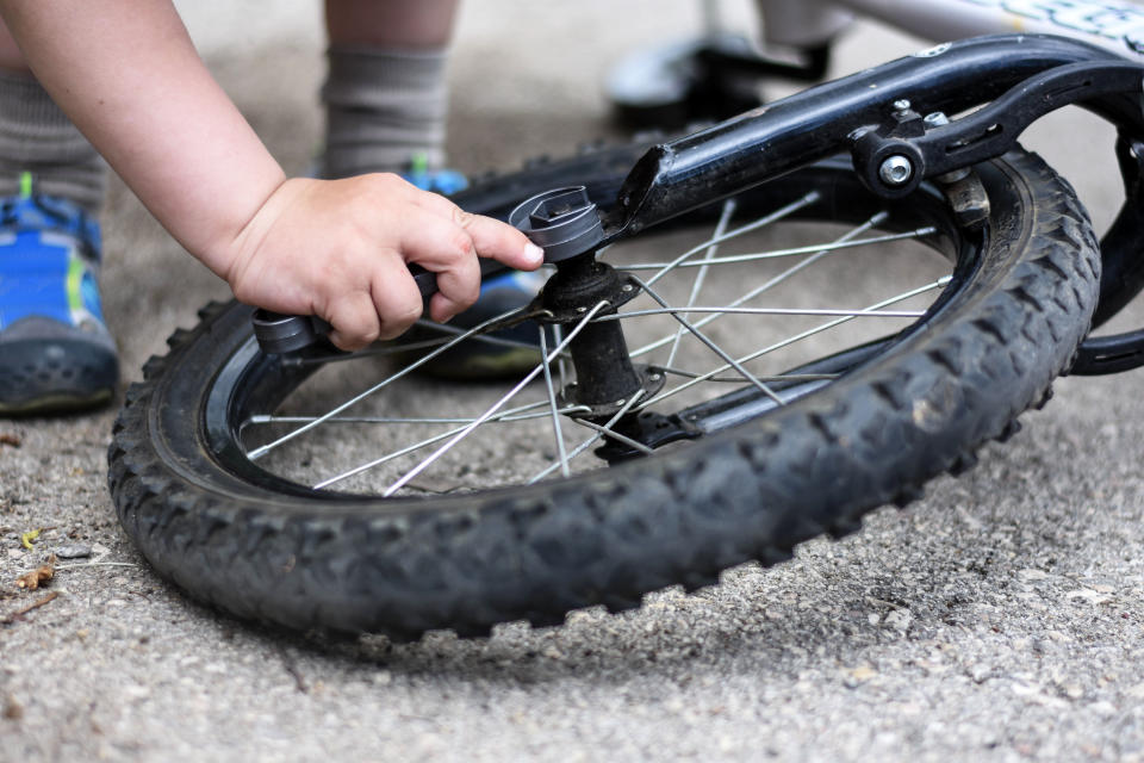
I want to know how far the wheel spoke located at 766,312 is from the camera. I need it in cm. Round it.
68 cm
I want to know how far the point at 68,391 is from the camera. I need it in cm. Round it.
84 cm
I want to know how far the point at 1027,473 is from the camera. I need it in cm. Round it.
78 cm
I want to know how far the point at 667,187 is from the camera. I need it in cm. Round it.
68 cm
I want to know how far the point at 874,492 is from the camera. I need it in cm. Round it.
59 cm
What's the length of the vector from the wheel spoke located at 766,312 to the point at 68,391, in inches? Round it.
14 in
